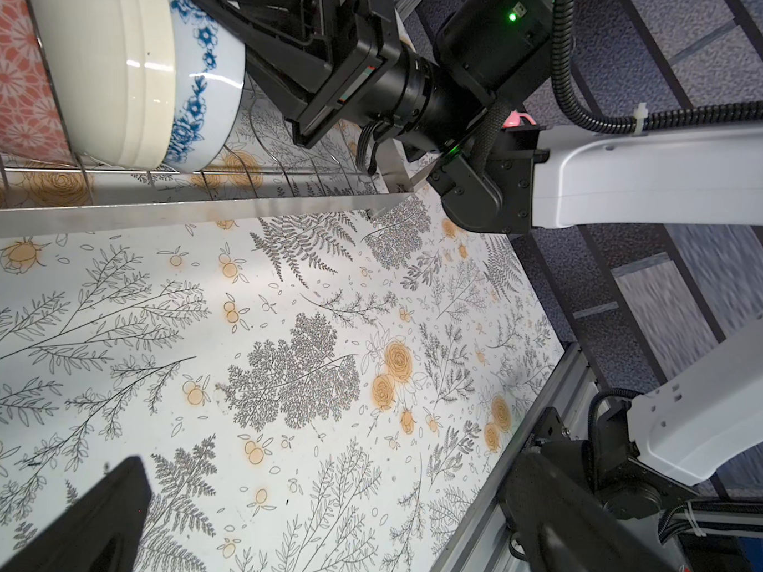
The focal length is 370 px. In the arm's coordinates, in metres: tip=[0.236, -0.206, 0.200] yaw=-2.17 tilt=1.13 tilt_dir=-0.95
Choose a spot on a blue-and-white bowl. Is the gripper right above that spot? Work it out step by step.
Blue-and-white bowl: at (208, 49)
Going straight down, the gripper lands at: (143, 488)
Offset right in the picture ≈ -0.046 m (as if seen from straight overhead; perspective puts the point's pixel right of the landing spot)
Offset up in the picture ≈ 0.184 m
Picture right, in the arm's axes = (cos(yaw), sin(yaw)) = (cos(-2.17), sin(-2.17)) = (-0.564, -0.826)
Picture up, in the arm's axes = (-sin(yaw), cos(yaw)) = (0.826, -0.564)
Move = offset right · picture right + offset up · picture up = -0.046 · (-0.564, -0.826) + 0.184 · (0.826, -0.564) = (0.178, -0.066) m
Goal = tip + move = (0.236, -0.206) + (0.178, -0.066) = (0.414, -0.272) m
Length of the move = √(0.178² + (-0.066)²) = 0.190 m
Lined up (within 0.02 m)? 0.190 ≥ 0.02, so no
